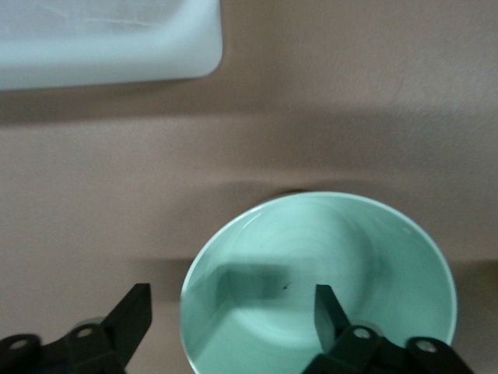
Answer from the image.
(1) Current distance from fingertips to the mint-green bowl located at (x=247, y=301)?
Solution: I estimate 0.014m.
